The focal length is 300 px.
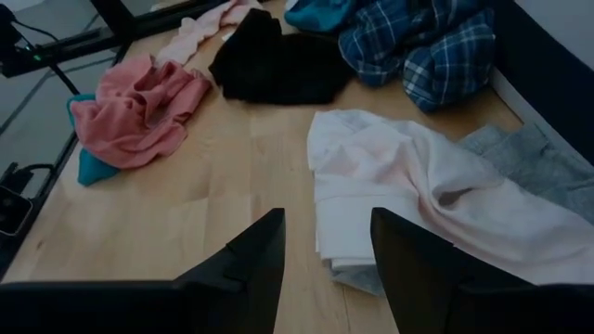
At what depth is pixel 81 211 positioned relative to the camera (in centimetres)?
31.9

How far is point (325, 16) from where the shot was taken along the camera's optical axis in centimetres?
39.7

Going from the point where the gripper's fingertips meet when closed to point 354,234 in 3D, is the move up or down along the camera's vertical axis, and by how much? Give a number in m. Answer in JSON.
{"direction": "down", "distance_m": 0.025}

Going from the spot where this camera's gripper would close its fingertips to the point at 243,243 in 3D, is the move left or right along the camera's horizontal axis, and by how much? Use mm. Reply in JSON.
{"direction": "left", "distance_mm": 24}

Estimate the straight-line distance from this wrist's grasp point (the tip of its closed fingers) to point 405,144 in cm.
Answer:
12.3

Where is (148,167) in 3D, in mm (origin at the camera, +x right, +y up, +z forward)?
(-171, 0, 341)

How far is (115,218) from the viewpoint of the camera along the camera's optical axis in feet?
0.990

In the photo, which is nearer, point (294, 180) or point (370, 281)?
point (370, 281)

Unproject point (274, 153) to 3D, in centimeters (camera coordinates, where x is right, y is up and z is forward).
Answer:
(-2.5, 1.4, 31.0)

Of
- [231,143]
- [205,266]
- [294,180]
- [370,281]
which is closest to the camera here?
[205,266]

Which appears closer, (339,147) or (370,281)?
(370,281)

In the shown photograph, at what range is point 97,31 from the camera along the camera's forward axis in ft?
1.997

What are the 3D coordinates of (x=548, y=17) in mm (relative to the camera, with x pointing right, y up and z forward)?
(170, 102, 203)

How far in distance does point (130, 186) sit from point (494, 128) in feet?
1.172

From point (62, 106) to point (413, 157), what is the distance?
1.847ft

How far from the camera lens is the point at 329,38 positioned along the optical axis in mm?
381

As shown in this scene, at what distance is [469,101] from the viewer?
296mm

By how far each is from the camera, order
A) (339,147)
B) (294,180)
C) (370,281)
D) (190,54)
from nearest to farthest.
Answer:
(370,281) → (339,147) → (294,180) → (190,54)

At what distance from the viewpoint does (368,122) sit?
0.256m

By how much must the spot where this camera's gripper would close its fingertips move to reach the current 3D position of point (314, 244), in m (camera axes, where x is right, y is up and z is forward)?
(0.002, -0.041, 0.126)

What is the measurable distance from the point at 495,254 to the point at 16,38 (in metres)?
0.846

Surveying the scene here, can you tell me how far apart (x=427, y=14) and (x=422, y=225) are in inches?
8.56

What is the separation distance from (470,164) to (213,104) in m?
0.306

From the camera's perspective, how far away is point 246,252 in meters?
0.070

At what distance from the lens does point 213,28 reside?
52.1 cm

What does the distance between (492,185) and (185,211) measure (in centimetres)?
25.4
